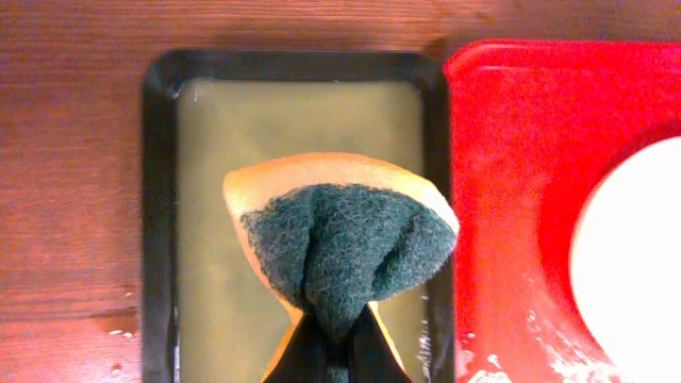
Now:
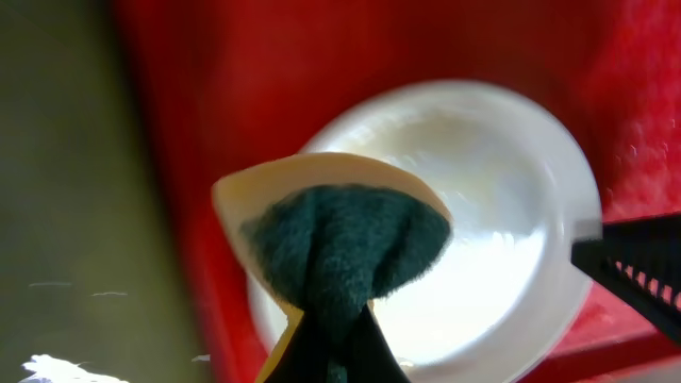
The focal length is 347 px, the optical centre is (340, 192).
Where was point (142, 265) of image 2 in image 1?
hidden
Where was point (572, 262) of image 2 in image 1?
out of view
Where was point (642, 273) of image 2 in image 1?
out of view
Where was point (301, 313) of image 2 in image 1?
on the gripper
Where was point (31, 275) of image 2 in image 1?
hidden
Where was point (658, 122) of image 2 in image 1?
out of view
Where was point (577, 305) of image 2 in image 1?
out of view
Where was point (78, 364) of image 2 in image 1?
hidden
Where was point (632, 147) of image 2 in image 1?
out of view
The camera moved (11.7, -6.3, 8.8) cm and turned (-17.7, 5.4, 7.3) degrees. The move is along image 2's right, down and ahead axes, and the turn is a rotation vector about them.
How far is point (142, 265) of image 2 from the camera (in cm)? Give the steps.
Match in image 1: hidden, so can't triangulate
Estimated depth ~ 16.8 cm
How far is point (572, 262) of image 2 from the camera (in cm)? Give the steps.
Match in image 1: out of view, so can't triangulate
Estimated depth ~ 19.1 cm
